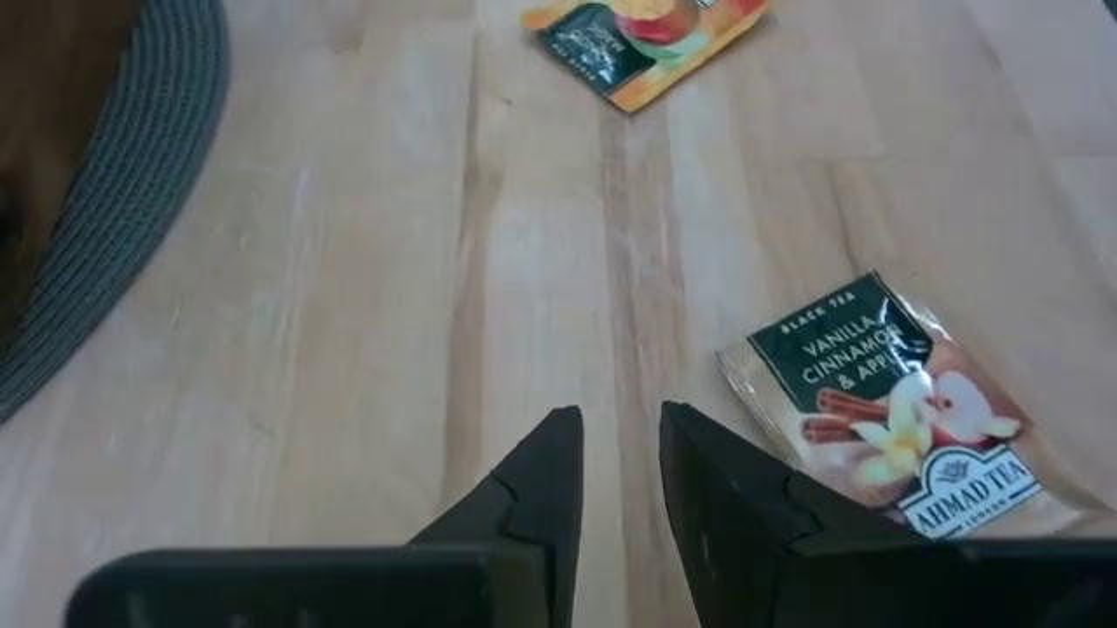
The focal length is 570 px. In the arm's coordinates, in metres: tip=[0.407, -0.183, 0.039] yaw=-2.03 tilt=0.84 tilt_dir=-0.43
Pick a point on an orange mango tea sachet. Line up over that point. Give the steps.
Orange mango tea sachet: pixel (630, 44)
Going straight down, the gripper lands at: (609, 469)
Error right in the image ≈ 0.015 m
Error up in the image ≈ 0.153 m
Image right, in the arm's axes = (cos(yaw), sin(yaw)) = (cos(-2.03), sin(-2.03)) = (-0.443, -0.896)
Image up, in the arm's axes = (-sin(yaw), cos(yaw)) = (0.896, -0.443)
Move = error right × image right + error up × image up = 0.015 × (-0.443, -0.896) + 0.153 × (0.896, -0.443) = (0.130, -0.081) m
New position = tip + move = (0.407, -0.183) + (0.130, -0.081) = (0.537, -0.264) m
Length of the move = √(0.130² + (-0.081)²) = 0.153 m
Lined up to begin with (within 0.02 m)? 0.153 ≥ 0.02, so no
